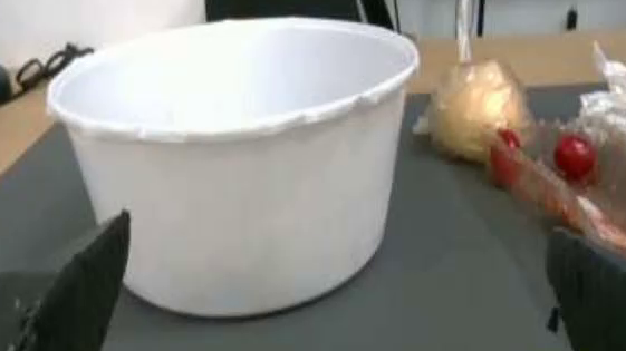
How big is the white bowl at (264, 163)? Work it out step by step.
Real span: about 17.9 cm
Endpoints: (87, 189), (396, 145)
Span in pixels = sqrt((396 - 87)^2 + (189 - 145)^2) = 312 px
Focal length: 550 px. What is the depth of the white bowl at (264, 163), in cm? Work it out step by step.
Depth = focal length * real span / span in pixels = 550 * 17.9 / 312 = 31.6 cm
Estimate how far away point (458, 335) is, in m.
0.305
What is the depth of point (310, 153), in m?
0.283
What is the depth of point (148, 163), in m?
0.273
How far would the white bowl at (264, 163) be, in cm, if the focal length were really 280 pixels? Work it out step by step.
Depth = focal length * real span / span in pixels = 280 * 17.9 / 312 = 16.1 cm
